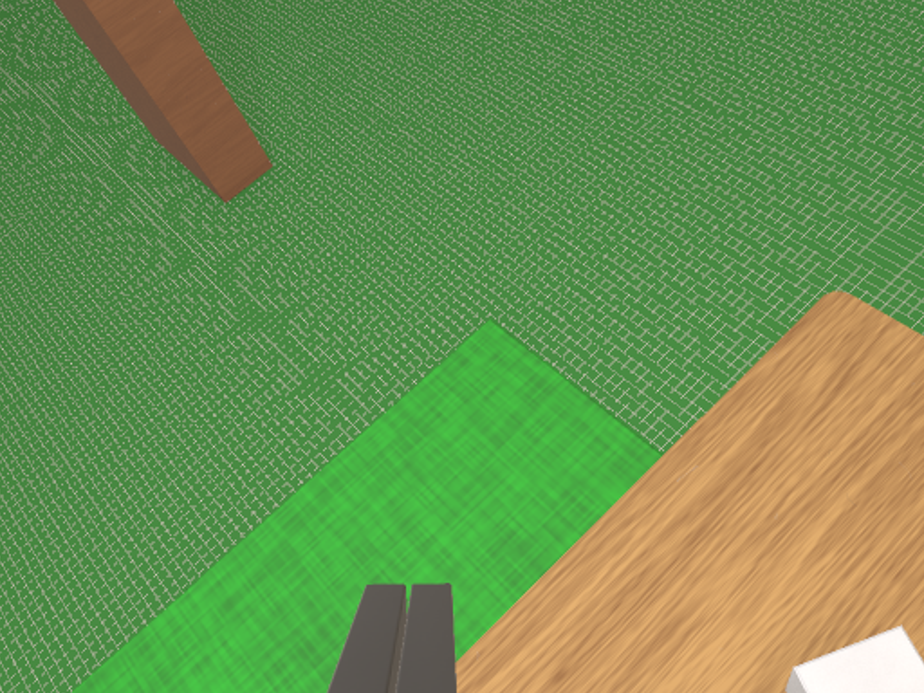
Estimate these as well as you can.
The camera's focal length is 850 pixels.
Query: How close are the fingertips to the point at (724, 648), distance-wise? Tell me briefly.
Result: I'd put it at 343 mm.
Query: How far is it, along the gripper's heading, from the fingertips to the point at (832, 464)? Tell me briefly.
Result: 322 mm along the approach axis.
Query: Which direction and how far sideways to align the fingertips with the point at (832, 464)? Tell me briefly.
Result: Looks like 203 mm to the right.
